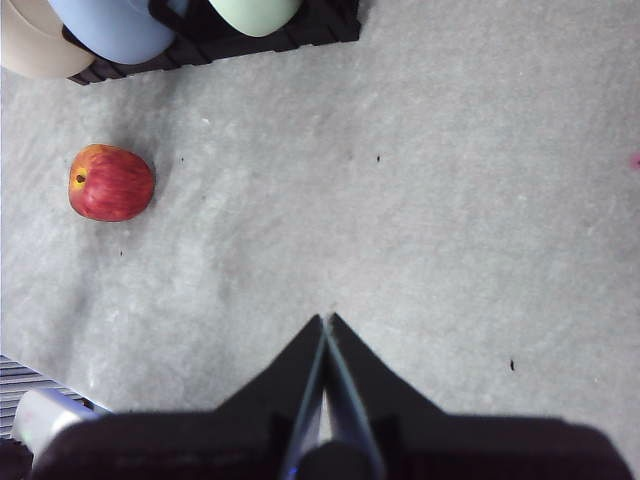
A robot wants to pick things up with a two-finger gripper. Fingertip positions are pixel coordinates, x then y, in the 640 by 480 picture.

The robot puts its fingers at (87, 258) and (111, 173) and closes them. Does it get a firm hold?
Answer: No

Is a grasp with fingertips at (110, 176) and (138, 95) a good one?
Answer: No

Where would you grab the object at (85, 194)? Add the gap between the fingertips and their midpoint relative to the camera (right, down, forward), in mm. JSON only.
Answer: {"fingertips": [[95, 224], [123, 143]], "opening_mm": 85, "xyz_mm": [-215, -54, 446]}

